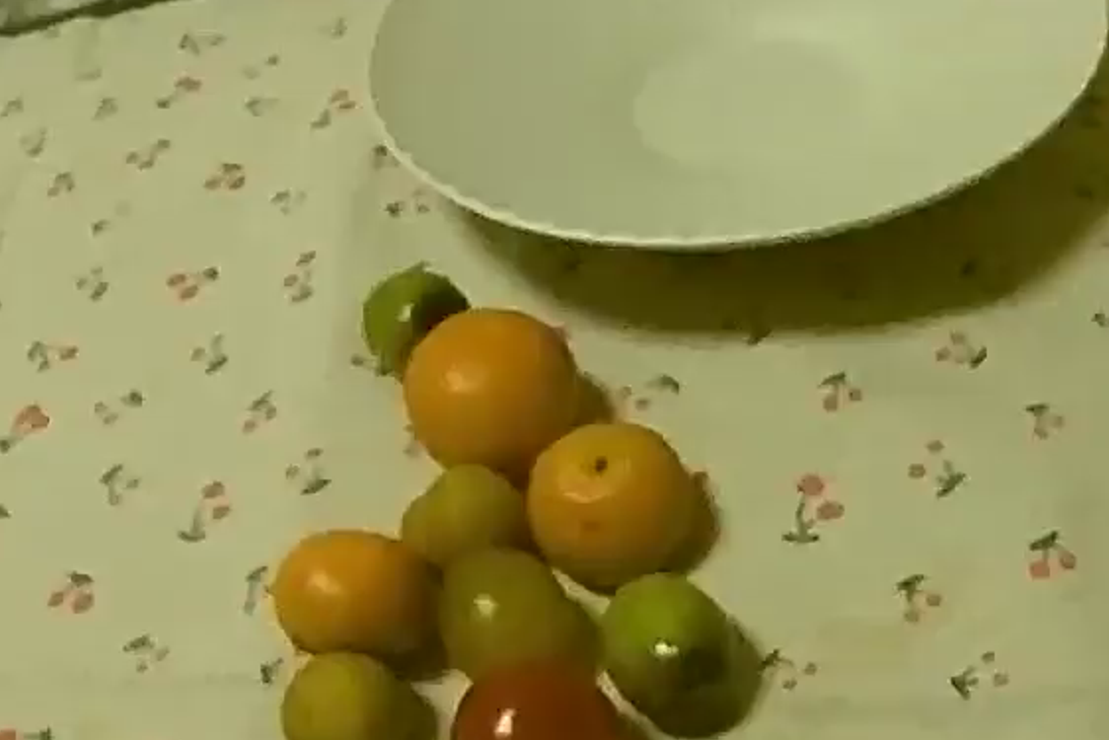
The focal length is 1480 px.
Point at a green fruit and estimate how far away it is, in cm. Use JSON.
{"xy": [510, 610], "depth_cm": 30.3}
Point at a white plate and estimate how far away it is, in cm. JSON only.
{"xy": [719, 40], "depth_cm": 45.1}
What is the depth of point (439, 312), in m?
0.363
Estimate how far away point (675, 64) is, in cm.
44.6
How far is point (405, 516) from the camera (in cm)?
32.8
